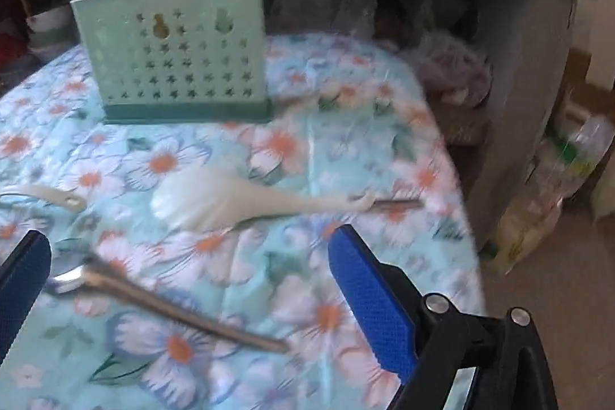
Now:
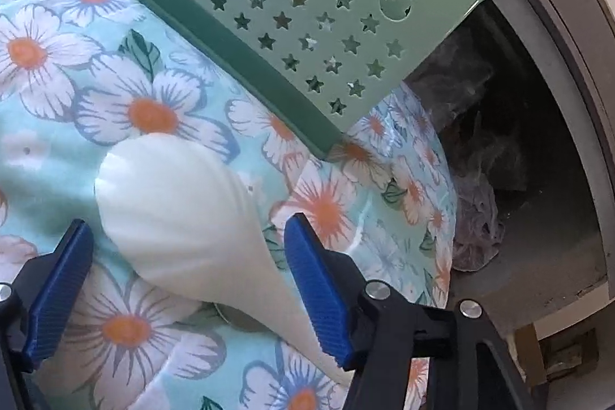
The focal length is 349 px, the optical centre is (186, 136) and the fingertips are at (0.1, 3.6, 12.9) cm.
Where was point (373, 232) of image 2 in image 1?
[322, 132]
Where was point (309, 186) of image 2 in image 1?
[263, 138]
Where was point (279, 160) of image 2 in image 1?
[236, 139]
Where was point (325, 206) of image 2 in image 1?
[278, 140]
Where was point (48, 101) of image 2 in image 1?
[114, 190]
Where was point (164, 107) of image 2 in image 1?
[165, 155]
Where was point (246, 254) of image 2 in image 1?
[243, 187]
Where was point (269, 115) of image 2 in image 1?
[220, 124]
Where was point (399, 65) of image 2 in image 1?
[252, 48]
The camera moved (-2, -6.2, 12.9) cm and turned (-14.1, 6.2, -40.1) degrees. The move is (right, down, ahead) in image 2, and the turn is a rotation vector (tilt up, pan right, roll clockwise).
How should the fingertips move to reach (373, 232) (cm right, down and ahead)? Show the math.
Match in image 1: (322, 132)
Lens distortion: large, but it mostly cancels out here
Corrected for the turn = (322, 132) rotated by (14.1, -6.2, 40.1) degrees = (283, 127)
Shift in y = 127 - 232 = -105 px
Pixels from centre = 127 - 136 = -9 px
Depth = (focal length * move down - pixels from centre * move ahead) / shift = (349 * (-6.2) - (-9) * 12.9) / (-105) = (-2163.8 - (-116.1)) / (-105) = -2047.7 / (-105) = 19.5 cm
Right of the camera: about 12.0 cm
Down from the camera: about 6.1 cm
Offset = (right, down, depth) - fingertips = (12.0, 6.1, 19.5) - (0.1, 3.6, 12.9) = (11.9, 2.5, 6.6) cm
Between the fingers? no
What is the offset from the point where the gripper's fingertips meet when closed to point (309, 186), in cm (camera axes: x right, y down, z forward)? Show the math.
Match in image 1: (263, 138)
Lens distortion: small
Corrected for the turn = (263, 138) rotated by (14.1, -6.2, 40.1) degrees = (237, 95)
Shift in y = 95 - 186 = -91 px
Pixels from centre = 95 - 136 = -41 px
Depth = (focal length * move down - pixels from centre * move ahead) / shift = (349 * (-6.2) - (-41) * 12.9) / (-91) = (-2163.8 - (-528.9)) / (-91) = -1634.9 / (-91) = 18.0 cm
Right of the camera: about 6.6 cm
Down from the camera: about 2.7 cm
Offset = (right, down, depth) - fingertips = (6.6, 2.7, 18.0) - (0.1, 3.6, 12.9) = (6.5, -0.9, 5.1) cm
Between the fingers? no
